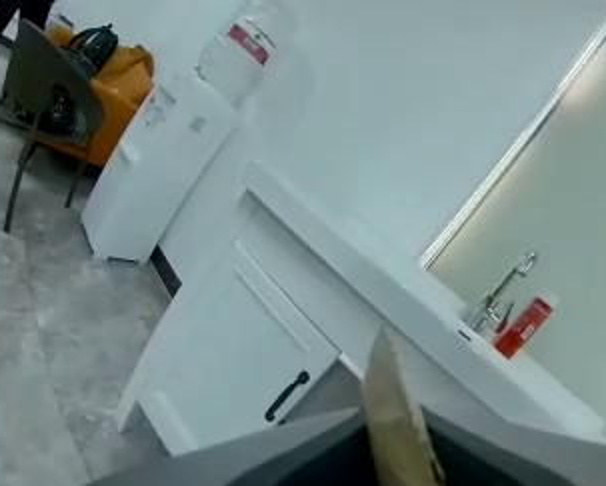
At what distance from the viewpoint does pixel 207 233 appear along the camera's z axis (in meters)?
1.376

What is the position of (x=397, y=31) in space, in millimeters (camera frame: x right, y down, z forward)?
(357, -936, 1125)

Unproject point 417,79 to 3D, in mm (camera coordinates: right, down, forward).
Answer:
(412, -652, 1040)

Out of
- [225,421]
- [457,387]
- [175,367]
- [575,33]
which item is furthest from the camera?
[575,33]

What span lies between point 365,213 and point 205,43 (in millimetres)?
1675

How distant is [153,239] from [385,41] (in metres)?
1.386

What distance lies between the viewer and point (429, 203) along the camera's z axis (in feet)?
3.085

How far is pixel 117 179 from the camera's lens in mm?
1279

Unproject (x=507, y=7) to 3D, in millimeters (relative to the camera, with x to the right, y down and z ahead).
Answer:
(792, -1047, 908)

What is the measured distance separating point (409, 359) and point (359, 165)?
2.710 ft

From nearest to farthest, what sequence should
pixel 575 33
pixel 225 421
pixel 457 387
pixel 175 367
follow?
pixel 457 387 < pixel 225 421 < pixel 175 367 < pixel 575 33

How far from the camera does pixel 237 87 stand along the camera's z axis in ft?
4.291

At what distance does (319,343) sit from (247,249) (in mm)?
221

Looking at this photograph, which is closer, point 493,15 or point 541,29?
point 541,29

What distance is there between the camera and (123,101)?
5.000ft

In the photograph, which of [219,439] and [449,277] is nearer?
[219,439]

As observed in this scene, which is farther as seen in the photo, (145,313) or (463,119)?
(145,313)

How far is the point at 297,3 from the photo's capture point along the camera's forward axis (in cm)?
146.3

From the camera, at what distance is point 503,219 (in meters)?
0.893

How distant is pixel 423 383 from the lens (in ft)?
1.243

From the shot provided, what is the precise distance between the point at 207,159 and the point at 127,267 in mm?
626

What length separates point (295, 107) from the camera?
50.31 inches

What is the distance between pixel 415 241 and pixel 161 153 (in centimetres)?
107.7
